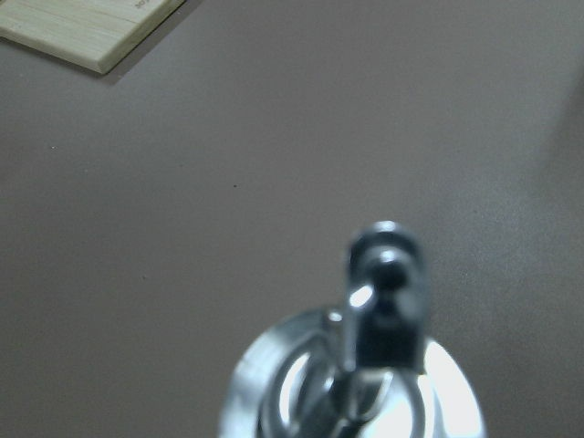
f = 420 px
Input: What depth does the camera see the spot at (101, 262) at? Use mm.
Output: About 310 mm
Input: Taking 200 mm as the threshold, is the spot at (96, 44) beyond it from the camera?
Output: Yep
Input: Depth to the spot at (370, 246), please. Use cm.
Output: About 29.0 cm
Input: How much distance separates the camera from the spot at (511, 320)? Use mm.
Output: About 249 mm
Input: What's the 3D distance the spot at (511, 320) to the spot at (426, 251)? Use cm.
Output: About 6.4 cm
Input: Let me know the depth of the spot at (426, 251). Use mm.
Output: About 279 mm
